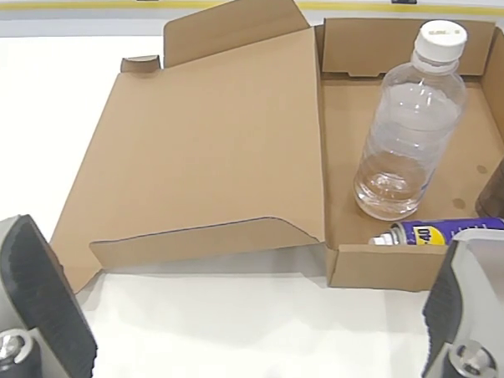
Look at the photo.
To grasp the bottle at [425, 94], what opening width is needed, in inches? Best guess: 2.2 in.
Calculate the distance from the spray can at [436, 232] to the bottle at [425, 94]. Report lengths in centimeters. Best guess: 11.6 cm.
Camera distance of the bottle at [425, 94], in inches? It's about 11.0 in away.
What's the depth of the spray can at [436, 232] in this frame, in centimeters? I'd say 33.0 cm.
